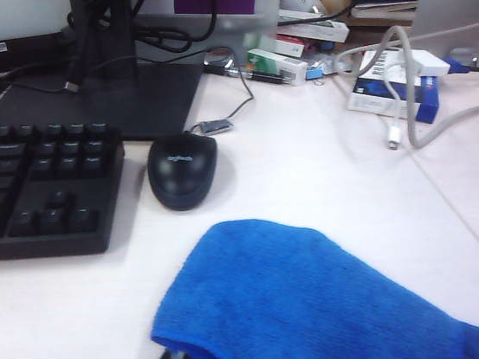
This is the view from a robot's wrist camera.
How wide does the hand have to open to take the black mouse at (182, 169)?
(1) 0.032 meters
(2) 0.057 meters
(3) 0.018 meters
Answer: 2
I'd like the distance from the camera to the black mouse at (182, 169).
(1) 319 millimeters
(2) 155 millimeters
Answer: 1
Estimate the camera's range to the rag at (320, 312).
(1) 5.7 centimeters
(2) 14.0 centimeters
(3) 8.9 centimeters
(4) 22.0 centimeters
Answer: 4
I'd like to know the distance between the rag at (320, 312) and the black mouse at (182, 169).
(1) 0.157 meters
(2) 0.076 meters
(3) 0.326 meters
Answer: 1
